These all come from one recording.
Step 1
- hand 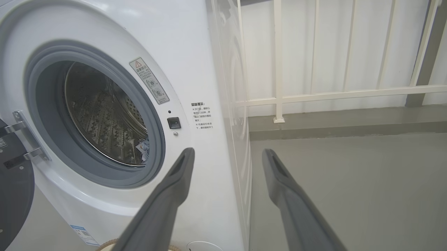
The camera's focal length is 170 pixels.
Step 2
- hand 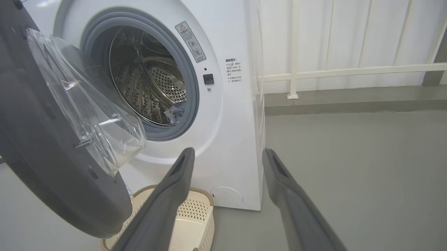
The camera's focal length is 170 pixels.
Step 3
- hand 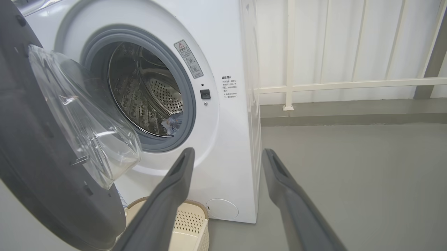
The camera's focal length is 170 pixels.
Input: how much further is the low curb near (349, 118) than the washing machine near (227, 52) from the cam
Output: 75 centimetres.
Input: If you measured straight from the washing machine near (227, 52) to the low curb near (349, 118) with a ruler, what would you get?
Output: 110 centimetres.
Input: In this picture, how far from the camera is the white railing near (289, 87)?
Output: 122 centimetres.
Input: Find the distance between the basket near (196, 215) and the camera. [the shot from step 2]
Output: 59 centimetres.
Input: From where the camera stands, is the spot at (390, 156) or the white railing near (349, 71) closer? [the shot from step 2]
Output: The spot at (390, 156).
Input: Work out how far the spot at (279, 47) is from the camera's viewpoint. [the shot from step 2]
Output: 117 centimetres.
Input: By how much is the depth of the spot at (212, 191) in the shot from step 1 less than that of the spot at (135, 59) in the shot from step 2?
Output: 39 centimetres.
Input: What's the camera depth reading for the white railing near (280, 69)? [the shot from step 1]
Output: 109 centimetres.
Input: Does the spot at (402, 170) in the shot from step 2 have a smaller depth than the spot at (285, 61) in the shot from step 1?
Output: Yes.
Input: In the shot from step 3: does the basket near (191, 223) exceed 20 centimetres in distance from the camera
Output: Yes.
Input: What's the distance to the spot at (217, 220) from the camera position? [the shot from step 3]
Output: 63 centimetres.
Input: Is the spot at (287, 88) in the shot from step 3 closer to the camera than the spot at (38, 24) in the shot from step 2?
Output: No.
